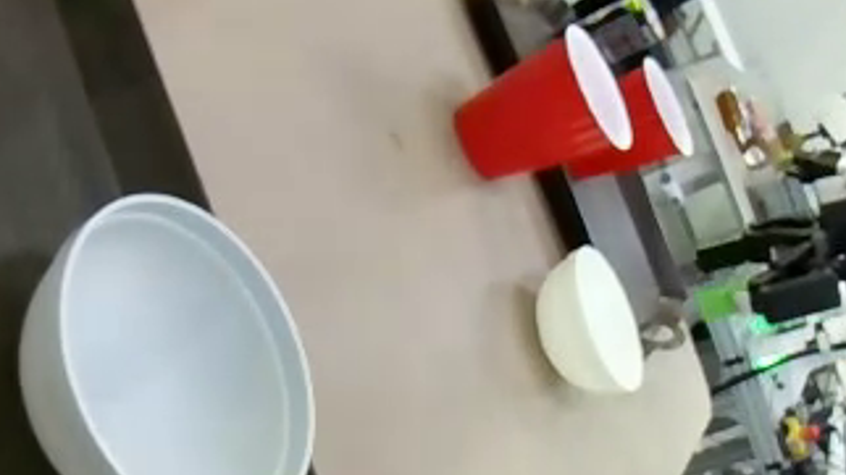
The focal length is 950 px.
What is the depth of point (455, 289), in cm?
60.4
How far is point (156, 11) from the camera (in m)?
0.421
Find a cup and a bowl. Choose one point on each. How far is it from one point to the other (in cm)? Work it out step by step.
Cup: pixel (553, 111), depth ≈ 64.8 cm
Bowl: pixel (161, 355), depth ≈ 33.6 cm
Offset across the image ≈ 24.3 cm
Depth offset = 64.8 - 33.6 = 31.2 cm
Straight-line distance = √(offset across the image² + depth offset²) = √(24.3² + 31.2²) = 39.5 cm
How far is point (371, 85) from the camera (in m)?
0.595
